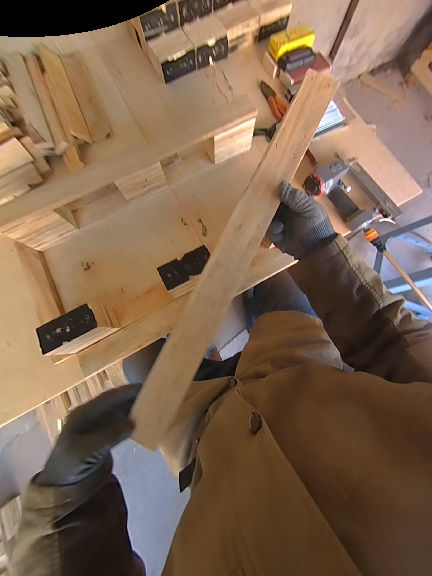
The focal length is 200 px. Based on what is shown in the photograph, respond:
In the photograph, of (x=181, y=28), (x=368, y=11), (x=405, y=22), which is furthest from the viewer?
(x=405, y=22)

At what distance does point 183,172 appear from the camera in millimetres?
583

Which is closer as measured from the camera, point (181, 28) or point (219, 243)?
point (219, 243)

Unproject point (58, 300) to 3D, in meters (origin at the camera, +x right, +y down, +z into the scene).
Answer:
(-0.402, 0.033, 0.515)

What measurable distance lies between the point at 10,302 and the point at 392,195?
1064 mm

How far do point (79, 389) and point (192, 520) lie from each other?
963 millimetres

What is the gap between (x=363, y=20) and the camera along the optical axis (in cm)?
103.6

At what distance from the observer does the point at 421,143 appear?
3.985ft

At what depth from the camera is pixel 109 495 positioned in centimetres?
29.1

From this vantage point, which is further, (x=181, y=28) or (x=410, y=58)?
(x=410, y=58)

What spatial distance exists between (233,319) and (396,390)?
920 mm

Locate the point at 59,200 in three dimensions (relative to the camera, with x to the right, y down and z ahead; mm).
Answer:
(-348, -196, 451)

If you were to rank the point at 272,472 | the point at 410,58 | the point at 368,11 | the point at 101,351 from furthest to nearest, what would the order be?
the point at 410,58 → the point at 368,11 → the point at 101,351 → the point at 272,472

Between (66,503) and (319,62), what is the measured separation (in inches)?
45.03

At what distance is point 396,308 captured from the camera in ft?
1.00

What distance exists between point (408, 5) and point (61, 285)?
2.12 meters

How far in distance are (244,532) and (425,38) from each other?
2380 millimetres

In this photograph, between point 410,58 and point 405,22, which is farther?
point 410,58

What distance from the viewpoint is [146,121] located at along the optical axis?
2.068 ft

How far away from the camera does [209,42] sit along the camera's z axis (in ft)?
2.03

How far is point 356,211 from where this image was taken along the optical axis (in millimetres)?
526

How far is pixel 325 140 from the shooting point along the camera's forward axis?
0.59m

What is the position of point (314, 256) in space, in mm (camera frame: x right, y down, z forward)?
(161, -52, 330)
